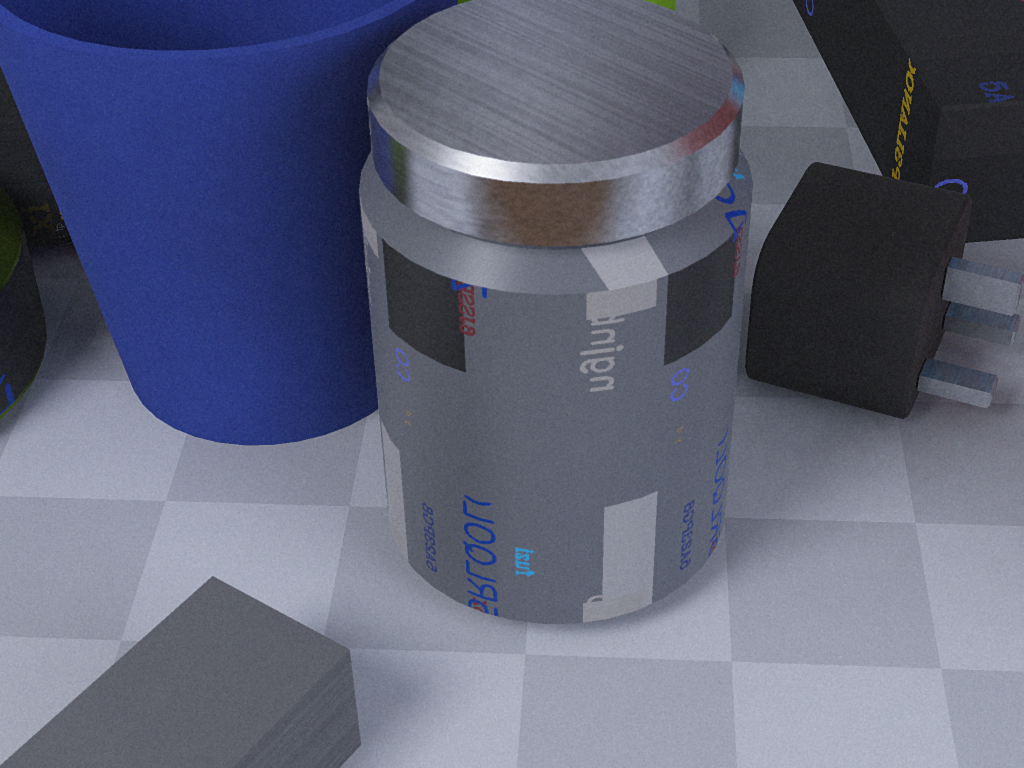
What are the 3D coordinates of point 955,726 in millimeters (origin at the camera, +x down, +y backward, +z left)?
(58, -288, -76)

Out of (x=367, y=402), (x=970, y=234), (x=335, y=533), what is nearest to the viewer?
(x=335, y=533)

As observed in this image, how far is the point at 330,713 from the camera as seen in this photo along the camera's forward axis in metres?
0.274

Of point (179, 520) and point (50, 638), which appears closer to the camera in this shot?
point (50, 638)

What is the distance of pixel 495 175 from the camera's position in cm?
24.5

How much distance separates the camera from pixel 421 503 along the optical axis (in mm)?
296

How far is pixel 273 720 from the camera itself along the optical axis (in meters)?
0.261

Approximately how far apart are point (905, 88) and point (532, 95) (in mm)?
165

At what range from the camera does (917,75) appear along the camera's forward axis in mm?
387

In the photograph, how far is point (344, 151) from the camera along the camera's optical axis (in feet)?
0.981

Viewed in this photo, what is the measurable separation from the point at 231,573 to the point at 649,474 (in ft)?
0.286

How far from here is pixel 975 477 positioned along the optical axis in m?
0.336

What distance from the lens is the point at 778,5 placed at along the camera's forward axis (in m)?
0.492

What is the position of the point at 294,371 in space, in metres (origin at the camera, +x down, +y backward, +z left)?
(-0.002, -0.333, 0.043)

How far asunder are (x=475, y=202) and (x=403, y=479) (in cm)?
6.7

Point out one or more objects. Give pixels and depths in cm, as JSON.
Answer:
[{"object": "jar", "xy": [556, 299], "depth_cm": 25.4}]

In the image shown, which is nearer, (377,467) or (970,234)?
(377,467)

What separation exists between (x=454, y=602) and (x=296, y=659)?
0.159ft
